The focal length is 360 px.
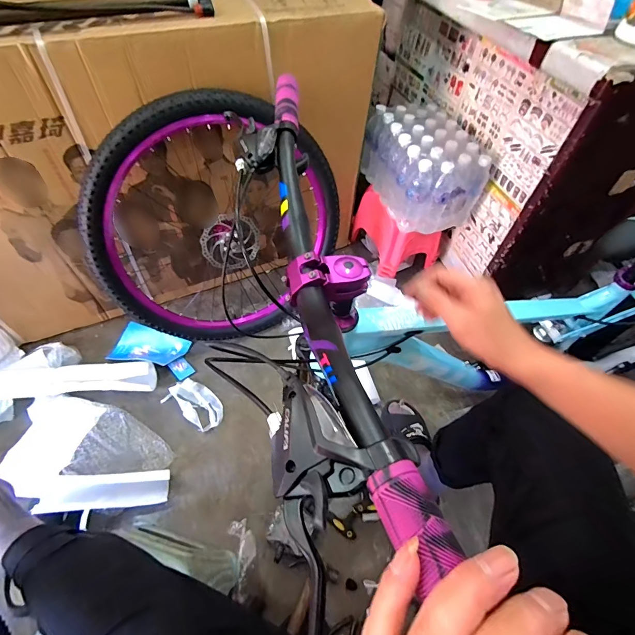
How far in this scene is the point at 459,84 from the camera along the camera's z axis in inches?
41.79

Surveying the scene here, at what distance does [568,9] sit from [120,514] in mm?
1451

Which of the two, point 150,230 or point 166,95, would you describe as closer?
point 166,95

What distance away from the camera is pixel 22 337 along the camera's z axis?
3.427ft

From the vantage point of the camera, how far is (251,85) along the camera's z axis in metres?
0.814

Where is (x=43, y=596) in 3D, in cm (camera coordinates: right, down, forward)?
(-40.7, 41.4, 53.3)

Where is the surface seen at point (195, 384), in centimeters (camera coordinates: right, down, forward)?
(-34.7, 19.1, 102.6)

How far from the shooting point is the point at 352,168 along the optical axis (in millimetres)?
1131

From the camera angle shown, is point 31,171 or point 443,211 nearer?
point 31,171

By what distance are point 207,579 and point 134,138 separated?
2.808 feet

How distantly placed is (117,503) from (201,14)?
1044 mm

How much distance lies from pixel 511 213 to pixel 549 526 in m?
0.816

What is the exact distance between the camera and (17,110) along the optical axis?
2.225 ft

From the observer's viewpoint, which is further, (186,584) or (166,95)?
(166,95)

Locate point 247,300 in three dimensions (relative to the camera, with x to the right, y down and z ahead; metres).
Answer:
(-0.215, -0.052, 1.103)

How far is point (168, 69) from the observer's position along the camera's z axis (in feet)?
2.383

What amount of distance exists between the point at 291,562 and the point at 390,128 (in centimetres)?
115.3

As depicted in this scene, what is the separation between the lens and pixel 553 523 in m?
0.466

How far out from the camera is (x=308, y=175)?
959mm

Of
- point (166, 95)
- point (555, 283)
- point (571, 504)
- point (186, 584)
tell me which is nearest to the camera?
point (571, 504)

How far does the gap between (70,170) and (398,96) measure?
3.753ft

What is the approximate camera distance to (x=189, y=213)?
968 mm

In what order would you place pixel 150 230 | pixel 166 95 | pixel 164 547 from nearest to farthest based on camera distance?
1. pixel 164 547
2. pixel 166 95
3. pixel 150 230
